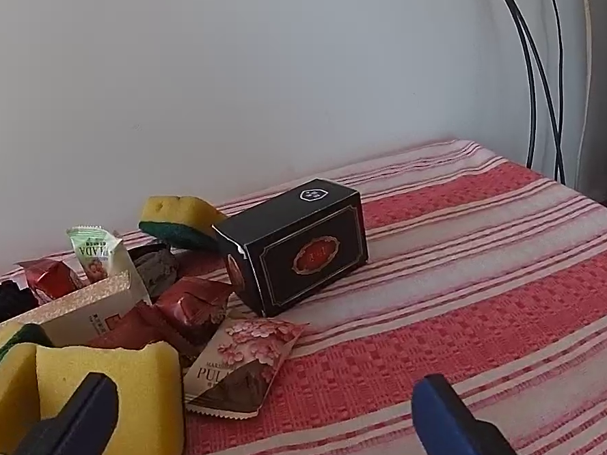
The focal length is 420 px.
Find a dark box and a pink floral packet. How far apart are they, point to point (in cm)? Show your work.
Dark box: pixel (298, 240), depth ≈ 25.6 cm
Pink floral packet: pixel (230, 379), depth ≈ 21.1 cm
Difference across the image ≈ 8.3 cm
Depth difference = 25.6 - 21.1 = 4.5 cm
Distance = √(difference across the image² + depth difference²) = √(8.3² + 4.5²) = 9.4 cm
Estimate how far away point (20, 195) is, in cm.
40.4
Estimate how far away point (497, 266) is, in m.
0.253
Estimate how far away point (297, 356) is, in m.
0.235
